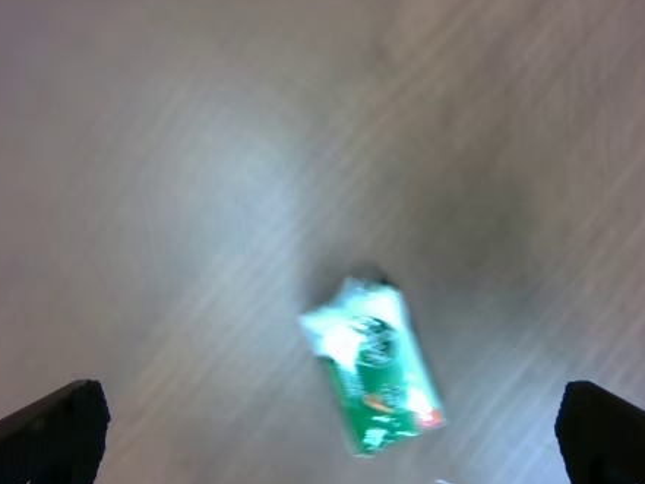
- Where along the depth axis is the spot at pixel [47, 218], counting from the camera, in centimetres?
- The depth is 28.7 cm.
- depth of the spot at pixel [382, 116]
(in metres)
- Close to 0.275 m.
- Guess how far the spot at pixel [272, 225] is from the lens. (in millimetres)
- The camera is 283 mm from the spot at pixel [272, 225].
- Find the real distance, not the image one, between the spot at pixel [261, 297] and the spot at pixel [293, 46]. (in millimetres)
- Around 149 mm, point to point.
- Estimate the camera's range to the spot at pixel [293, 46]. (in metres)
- That's 0.273 m.
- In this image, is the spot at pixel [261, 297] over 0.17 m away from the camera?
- yes
